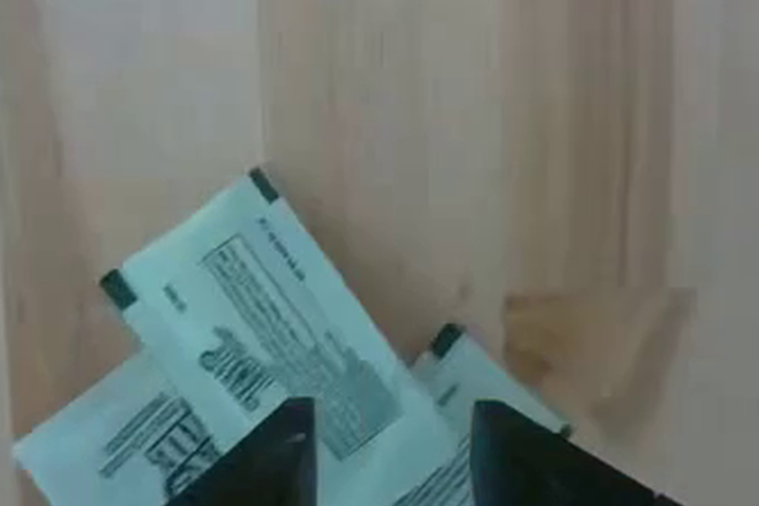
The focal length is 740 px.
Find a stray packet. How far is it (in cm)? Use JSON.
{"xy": [240, 308], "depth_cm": 12.9}
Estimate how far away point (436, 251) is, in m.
0.14
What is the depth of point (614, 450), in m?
0.14
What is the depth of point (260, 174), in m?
0.13
